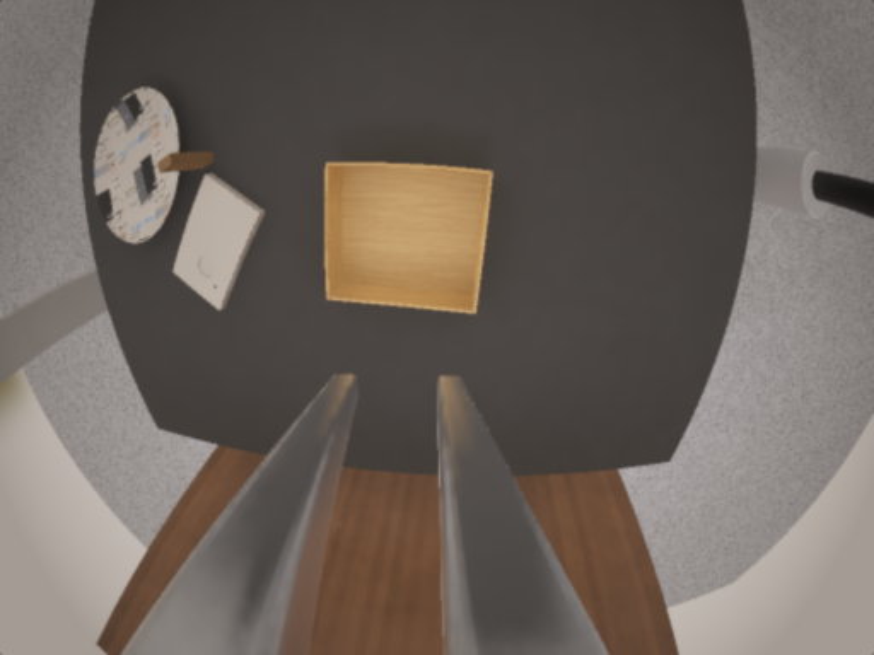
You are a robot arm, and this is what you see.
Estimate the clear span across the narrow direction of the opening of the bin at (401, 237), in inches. 5 inches.
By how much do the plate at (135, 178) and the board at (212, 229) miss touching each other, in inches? 1 inch.
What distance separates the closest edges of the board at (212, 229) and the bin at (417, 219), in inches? 3 inches.
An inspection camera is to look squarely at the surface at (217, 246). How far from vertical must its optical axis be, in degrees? 1 deg.
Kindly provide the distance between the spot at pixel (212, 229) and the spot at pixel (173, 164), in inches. 4 inches.
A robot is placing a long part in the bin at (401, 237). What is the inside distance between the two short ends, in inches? 5 inches.
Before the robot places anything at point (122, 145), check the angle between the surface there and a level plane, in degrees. 2 deg.
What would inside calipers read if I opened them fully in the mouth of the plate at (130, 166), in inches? 8 inches.
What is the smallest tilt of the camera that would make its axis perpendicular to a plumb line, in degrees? 64 deg.
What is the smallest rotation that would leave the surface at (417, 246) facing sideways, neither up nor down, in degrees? 90 deg.
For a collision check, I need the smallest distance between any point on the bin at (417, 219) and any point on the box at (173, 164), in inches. 6 inches.
